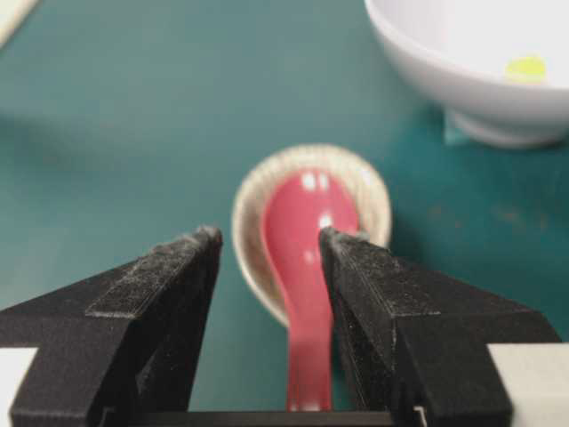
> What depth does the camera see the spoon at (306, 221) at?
The spoon at (306, 221) sits about 0.236 m away.
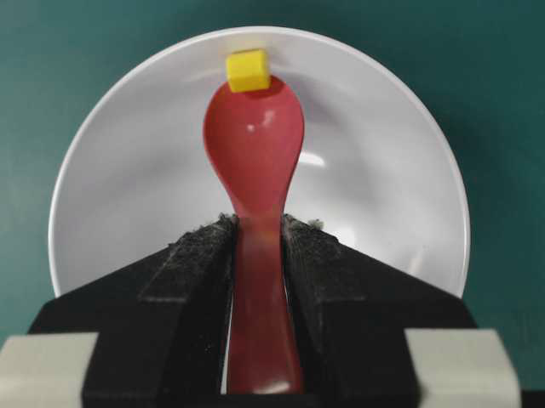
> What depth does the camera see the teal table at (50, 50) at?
The teal table at (50, 50) sits about 0.290 m away.
